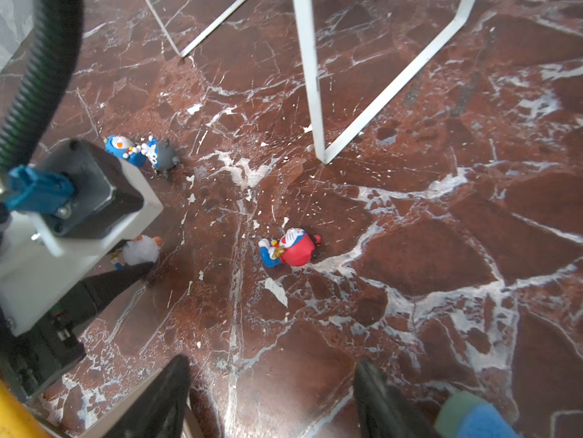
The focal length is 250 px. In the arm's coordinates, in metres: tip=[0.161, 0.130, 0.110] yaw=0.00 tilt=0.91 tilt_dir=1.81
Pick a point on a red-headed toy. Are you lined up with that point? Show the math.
Red-headed toy: pixel (293, 249)
Going straight down, the gripper lands at: (307, 353)
Gap right in the picture ≈ -0.002 m
Gap up in the picture ≈ 0.069 m
Picture right, in the arm's axes = (cos(yaw), sin(yaw)) = (cos(0.00), sin(0.00)) = (1.000, 0.000)
Picture up, in the arm's axes = (-sin(yaw), cos(yaw)) = (0.000, 1.000)
Move = gap right × picture right + gap up × picture up = -0.002 × (1.000, 0.000) + 0.069 × (0.000, 1.000) = (-0.002, 0.069) m
Target = tip + move = (0.161, 0.130) + (-0.002, 0.069) = (0.159, 0.199) m
Distance to move = √((-0.002)² + 0.069²) = 0.069 m
Lined up (within 0.02 m)? 0.069 ≥ 0.02, so no
